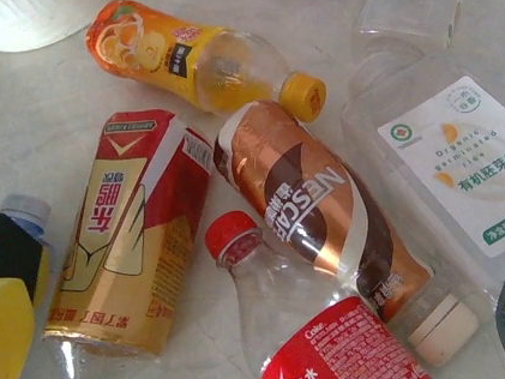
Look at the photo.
Split the photo with one vertical cut so the white label located at [467, 157] and the brown bottle located at [317, 205] land in different parts: is the brown bottle located at [317, 205] in the right or left part?

left

Scanning the camera image from right to left, does the white label located at [467, 157] show up later than the gripper?

no

